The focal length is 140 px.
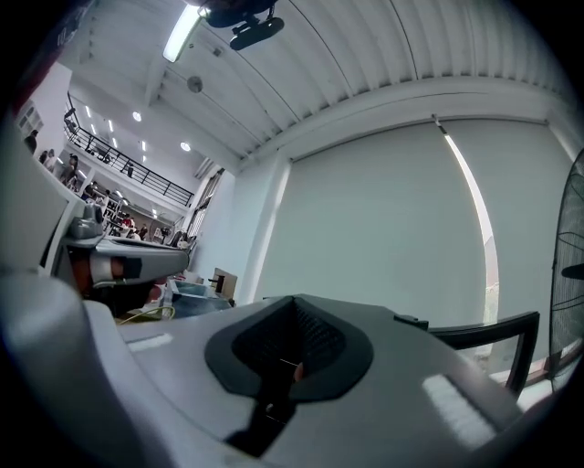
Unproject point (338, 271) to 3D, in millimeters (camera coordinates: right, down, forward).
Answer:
(300, 278, 881)

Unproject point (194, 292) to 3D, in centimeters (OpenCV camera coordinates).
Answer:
(-96.4, 61.5, 109.7)

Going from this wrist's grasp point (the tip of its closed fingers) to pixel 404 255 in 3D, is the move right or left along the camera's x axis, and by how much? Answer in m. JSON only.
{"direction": "right", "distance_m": 0.662}

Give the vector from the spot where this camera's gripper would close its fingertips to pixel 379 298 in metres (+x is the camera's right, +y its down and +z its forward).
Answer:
(0.501, 0.343, 0.562)

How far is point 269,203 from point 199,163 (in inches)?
289.51

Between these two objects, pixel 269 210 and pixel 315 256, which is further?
pixel 269 210

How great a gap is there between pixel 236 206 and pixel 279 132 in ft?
4.034

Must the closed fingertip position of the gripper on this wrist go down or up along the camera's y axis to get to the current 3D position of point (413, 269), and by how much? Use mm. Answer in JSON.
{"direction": "down", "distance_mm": 170}

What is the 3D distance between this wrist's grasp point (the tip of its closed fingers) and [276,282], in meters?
1.124

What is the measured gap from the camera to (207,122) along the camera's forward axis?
1.580m

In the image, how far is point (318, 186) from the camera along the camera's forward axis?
4.271 feet

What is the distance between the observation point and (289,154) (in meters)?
1.726

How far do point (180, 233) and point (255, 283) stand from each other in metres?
4.918

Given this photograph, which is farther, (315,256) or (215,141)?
(215,141)

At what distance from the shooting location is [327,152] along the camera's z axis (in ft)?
4.695

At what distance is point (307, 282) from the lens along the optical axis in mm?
978

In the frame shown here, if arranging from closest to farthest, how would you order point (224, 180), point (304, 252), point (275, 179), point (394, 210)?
point (394, 210) < point (304, 252) < point (275, 179) < point (224, 180)

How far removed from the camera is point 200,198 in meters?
5.597

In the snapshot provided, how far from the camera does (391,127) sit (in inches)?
39.52

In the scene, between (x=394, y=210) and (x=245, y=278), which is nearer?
(x=394, y=210)

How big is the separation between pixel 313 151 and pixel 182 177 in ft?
23.823

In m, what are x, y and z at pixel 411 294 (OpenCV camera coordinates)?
(0.646, 0.357, 0.575)

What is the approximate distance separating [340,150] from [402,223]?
1020 millimetres

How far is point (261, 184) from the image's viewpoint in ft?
5.319

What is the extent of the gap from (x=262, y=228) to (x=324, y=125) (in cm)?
134.4

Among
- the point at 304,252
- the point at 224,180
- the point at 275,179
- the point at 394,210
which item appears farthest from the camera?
the point at 224,180

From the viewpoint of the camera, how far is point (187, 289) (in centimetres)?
106.8
